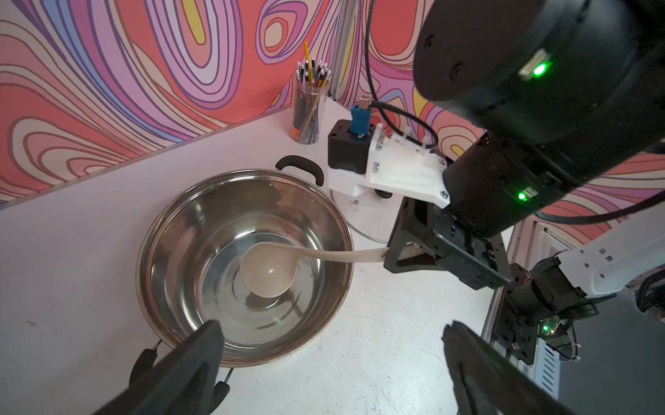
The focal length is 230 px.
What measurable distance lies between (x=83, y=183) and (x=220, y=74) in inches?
13.53

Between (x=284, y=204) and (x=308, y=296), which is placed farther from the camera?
(x=284, y=204)

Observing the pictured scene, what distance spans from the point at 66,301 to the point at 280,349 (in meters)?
0.315

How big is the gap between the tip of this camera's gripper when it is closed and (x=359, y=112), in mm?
126

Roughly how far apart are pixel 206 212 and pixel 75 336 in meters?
0.209

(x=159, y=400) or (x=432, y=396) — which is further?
(x=432, y=396)

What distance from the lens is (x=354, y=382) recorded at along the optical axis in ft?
1.092

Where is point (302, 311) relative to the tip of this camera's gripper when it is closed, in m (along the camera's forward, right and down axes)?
(0.279, -0.051, 0.111)

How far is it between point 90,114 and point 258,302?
0.438 m

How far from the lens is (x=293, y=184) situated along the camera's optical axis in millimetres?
394

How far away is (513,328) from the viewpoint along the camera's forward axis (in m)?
0.424

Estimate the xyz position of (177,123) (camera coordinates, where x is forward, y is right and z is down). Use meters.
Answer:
(0.543, -0.364, -0.176)

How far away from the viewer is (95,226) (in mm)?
385

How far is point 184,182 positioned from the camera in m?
0.479

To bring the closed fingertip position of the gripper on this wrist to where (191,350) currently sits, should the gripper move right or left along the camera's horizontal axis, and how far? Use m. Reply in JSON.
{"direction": "left", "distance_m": 0.047}

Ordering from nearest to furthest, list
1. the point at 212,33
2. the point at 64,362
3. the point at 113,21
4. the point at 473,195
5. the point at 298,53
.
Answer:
1. the point at 473,195
2. the point at 64,362
3. the point at 113,21
4. the point at 212,33
5. the point at 298,53

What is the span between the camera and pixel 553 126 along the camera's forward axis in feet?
0.328

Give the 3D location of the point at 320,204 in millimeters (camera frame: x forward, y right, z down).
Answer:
(396, -23, 0)

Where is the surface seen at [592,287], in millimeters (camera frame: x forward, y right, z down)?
(325, 362, 110)

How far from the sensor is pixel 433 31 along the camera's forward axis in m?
0.102

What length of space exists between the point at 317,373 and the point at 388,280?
191 mm

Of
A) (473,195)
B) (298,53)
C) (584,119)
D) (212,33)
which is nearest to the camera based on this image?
(584,119)

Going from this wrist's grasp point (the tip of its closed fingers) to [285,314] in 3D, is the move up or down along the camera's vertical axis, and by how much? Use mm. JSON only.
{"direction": "down", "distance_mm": 114}

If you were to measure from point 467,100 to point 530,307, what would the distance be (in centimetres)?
49.0

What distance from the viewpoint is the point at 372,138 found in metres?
0.163

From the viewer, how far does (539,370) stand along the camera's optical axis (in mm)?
401
